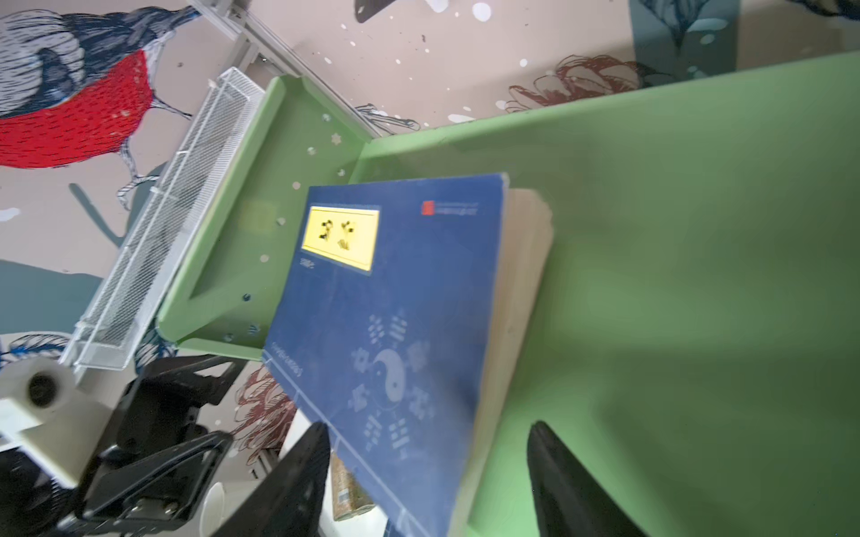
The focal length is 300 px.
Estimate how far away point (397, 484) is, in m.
0.12
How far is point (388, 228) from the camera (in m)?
0.15
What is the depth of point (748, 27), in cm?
28.6
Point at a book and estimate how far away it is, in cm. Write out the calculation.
Location: (401, 321)
Edges: (354, 475), (441, 179)
Size in pixels = √((441 - 354)² + (475 - 179)²) = 309 px
Physical size ≈ 12.9 cm
Depth = focal length · physical size / size in pixels = 300 · 12.9 / 309 = 12.5 cm
